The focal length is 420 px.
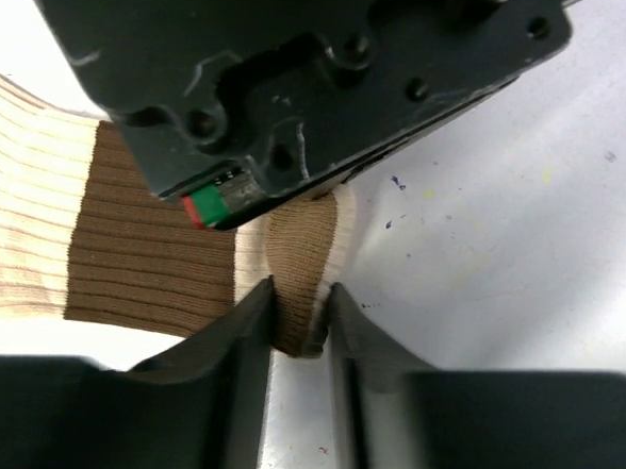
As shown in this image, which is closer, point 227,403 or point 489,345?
point 227,403

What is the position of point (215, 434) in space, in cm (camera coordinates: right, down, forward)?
(-1.6, 3.3, 6.8)

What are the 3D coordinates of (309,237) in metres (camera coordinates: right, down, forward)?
(-0.001, 0.001, 0.139)

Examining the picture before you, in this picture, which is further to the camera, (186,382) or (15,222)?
(15,222)

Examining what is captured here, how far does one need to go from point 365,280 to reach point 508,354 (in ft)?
0.187

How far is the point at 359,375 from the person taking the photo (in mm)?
69

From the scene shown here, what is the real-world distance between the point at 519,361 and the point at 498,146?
0.077m

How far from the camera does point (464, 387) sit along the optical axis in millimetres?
32

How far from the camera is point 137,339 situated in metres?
0.161

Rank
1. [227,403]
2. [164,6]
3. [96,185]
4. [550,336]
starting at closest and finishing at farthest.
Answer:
[164,6] → [227,403] → [550,336] → [96,185]

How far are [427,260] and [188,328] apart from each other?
3.64 inches

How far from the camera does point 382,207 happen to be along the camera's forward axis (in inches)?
6.05

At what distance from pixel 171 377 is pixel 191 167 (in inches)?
1.37

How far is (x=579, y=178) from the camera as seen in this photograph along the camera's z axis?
146 mm

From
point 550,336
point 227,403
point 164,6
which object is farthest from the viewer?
point 550,336

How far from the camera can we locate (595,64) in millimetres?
147

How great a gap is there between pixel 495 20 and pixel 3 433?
7.1 cm

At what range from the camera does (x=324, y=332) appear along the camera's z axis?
5.71 inches

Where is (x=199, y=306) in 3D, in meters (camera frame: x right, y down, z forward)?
(-0.043, 0.027, 0.157)

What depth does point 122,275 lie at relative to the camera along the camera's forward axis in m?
0.160

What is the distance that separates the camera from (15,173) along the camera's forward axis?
17.1cm

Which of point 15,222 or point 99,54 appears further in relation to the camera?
point 15,222

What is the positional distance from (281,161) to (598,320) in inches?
5.62
